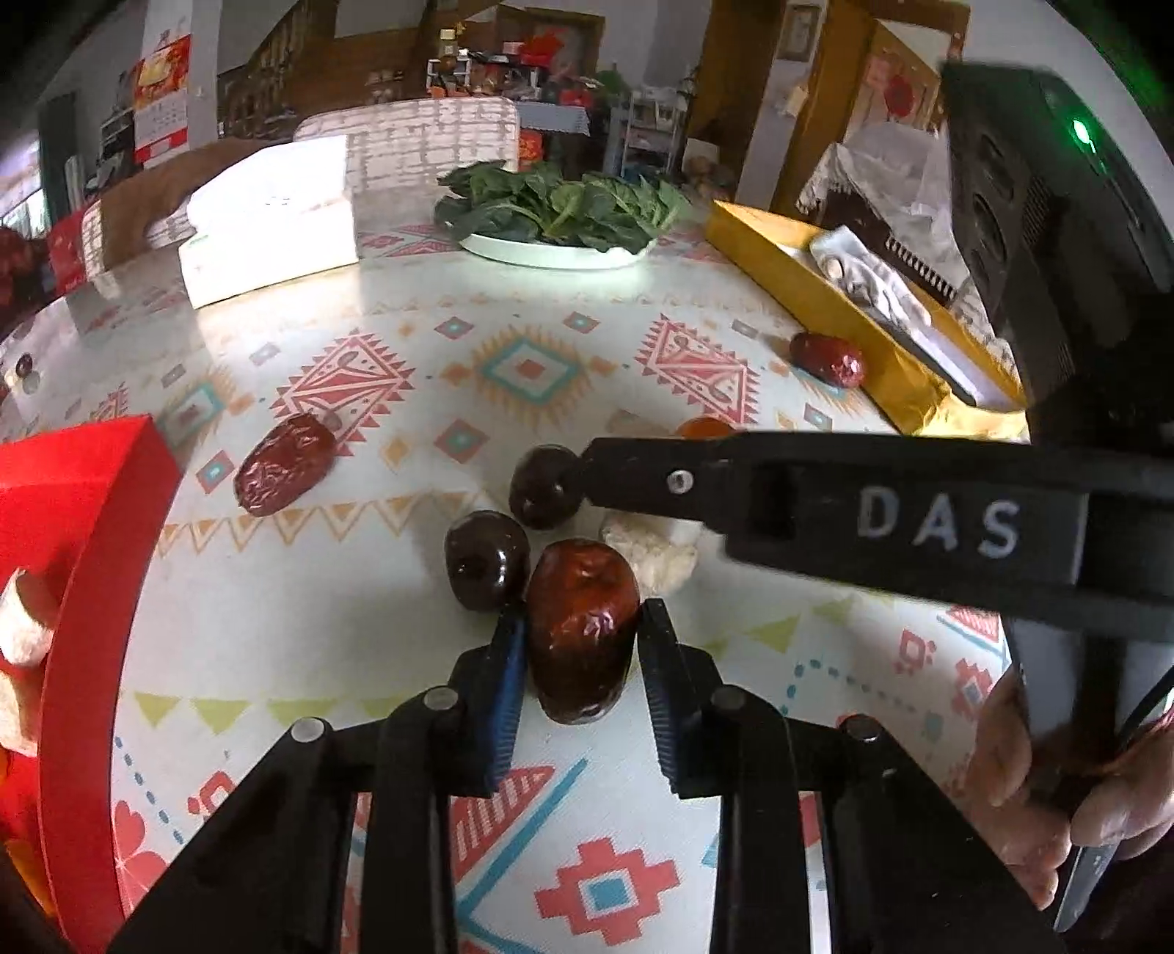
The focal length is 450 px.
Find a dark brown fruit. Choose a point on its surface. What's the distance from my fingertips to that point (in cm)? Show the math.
Where the fingertips would meet: pixel (584, 612), depth ≈ 13.1 cm
Dark brown fruit: pixel (486, 548), depth ≈ 11.9 cm
Forward = object depth - fingertip depth = 11.9 - 13.1 = -1.2 cm
Right of the fingertips ≈ -2.6 cm
Down from the fingertips ≈ -2.0 cm
Distance = √(forward² + right² + down²) = √((-1.2)² + (-2.6)² + (-2.0)²) = 3.5 cm
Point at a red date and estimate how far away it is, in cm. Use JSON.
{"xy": [295, 455], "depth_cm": 13.1}
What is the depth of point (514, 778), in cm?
10.0
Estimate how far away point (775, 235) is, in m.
0.405
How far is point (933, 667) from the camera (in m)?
0.132
